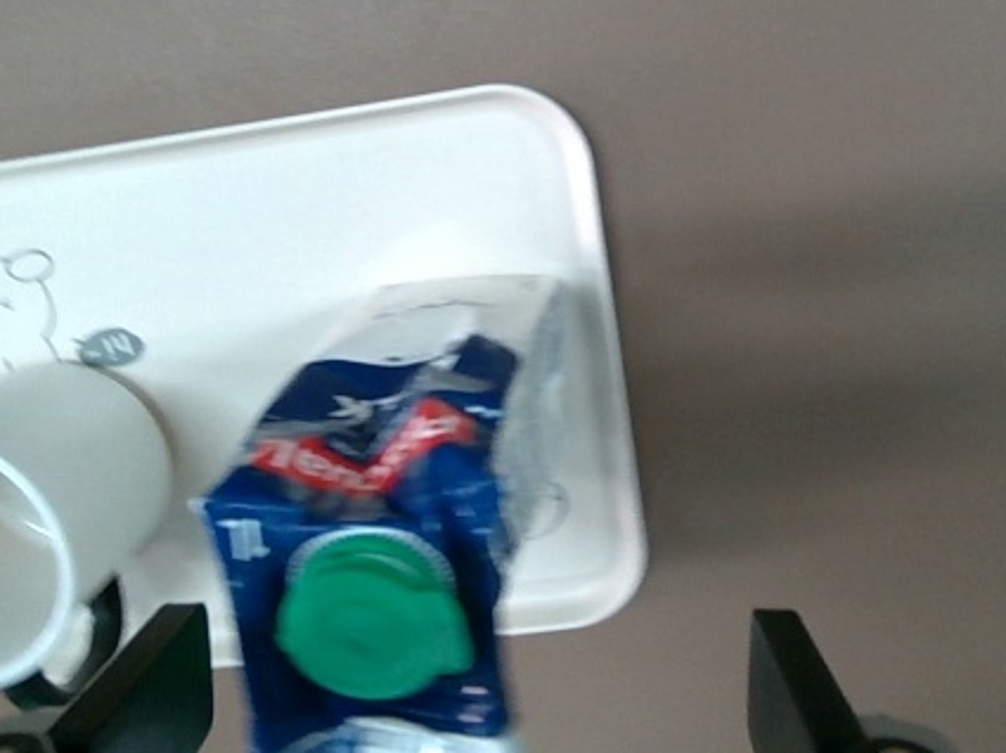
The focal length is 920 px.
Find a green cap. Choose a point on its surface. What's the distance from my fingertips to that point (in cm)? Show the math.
Where the fingertips would meet: pixel (490, 633), depth ≈ 16.4 cm
Green cap: pixel (368, 616), depth ≈ 17.0 cm
Forward = object depth - fingertip depth = 17.0 - 16.4 = 0.6 cm
Right of the fingertips ≈ -2.3 cm
Down from the fingertips ≈ -0.1 cm
Distance = √(forward² + right² + down²) = √(0.6² + (-2.3)² + (-0.1)²) = 2.4 cm
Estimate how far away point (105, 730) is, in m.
0.11
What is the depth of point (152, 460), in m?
0.36
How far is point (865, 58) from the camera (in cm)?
33.3
